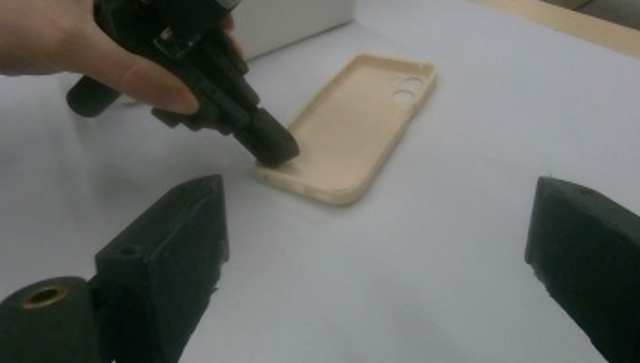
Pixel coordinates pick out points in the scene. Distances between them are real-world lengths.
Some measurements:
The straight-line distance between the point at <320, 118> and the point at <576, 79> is 21.5 cm.
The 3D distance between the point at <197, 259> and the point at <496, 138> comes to 25.3 cm.
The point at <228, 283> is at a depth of 22.6 cm.
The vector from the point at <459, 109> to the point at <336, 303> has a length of 18.4 cm.
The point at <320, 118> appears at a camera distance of 31.9 cm.
